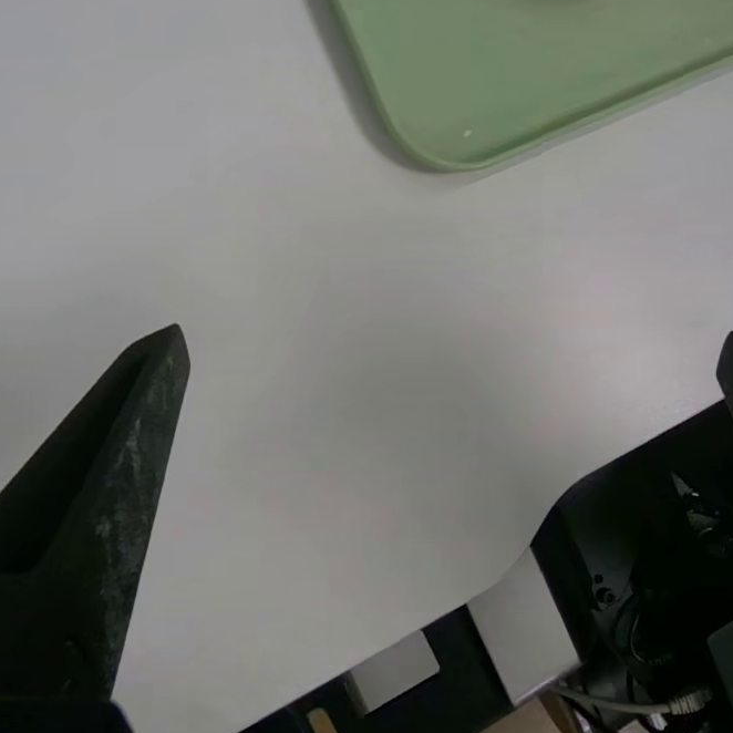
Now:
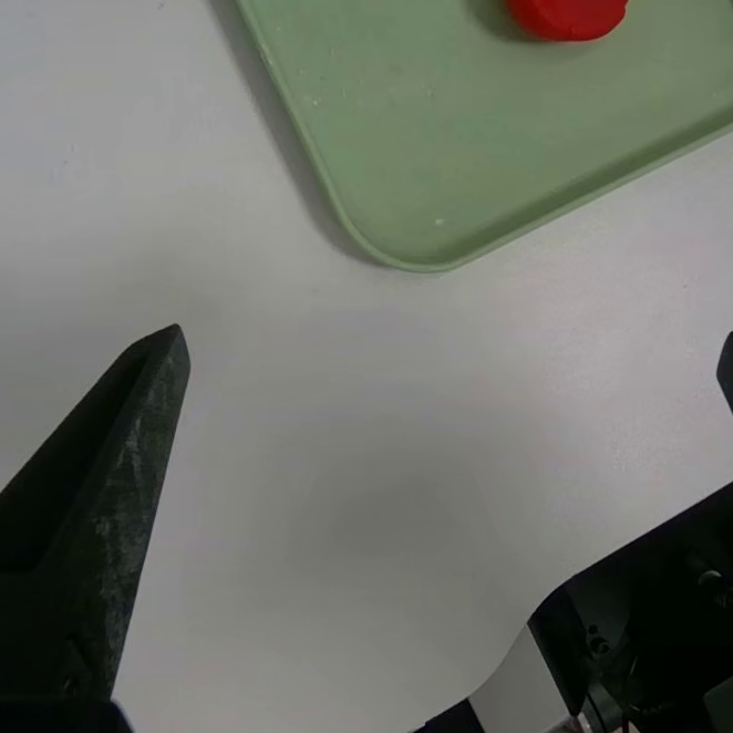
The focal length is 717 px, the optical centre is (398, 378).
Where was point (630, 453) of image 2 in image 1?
[639, 358]
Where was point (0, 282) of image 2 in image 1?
[85, 157]
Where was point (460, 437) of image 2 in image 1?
[486, 330]
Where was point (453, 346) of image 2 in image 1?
[481, 245]
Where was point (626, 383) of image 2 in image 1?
[635, 292]
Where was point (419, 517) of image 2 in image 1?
[449, 403]
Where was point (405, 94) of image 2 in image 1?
[444, 19]
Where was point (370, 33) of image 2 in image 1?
out of view
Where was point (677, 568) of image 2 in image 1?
[678, 516]
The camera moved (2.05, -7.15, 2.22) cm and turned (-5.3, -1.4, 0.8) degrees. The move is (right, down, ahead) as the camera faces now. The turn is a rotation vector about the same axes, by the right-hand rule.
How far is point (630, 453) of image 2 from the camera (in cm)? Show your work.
Same point in image 1: (639, 358)
Lens distortion: small
With the camera's turn undone = (639, 358) rotated by (5.3, 1.4, -0.8) degrees = (660, 287)
Parallax in y = 287 − 453 = -166 px
Pixels from centre = 287 − 378 = -91 px
Depth = (focal length × move down − pixels from centre × move ahead) / parallax = (717 × (-7.15) − (-91) × 2.22) / (-166) = (-5126.55 − (-202.02)) / (-166) = -4924.53 / (-166) = 29.7 cm
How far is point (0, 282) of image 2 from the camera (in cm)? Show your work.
Same point in image 1: (85, 157)
Lens distortion: small
With the camera's turn undone = (85, 157) rotated by (5.3, 1.4, -0.8) degrees = (92, 89)
Parallax in y = 89 − 282 = -193 px
Pixels from centre = 89 − 378 = -289 px
Depth = (focal length × move down − pixels from centre × move ahead) / parallax = (717 × (-7.15) − (-289) × 2.22) / (-193) = (-5126.55 − (-641.58)) / (-193) = -4484.97 / (-193) = 23.2 cm
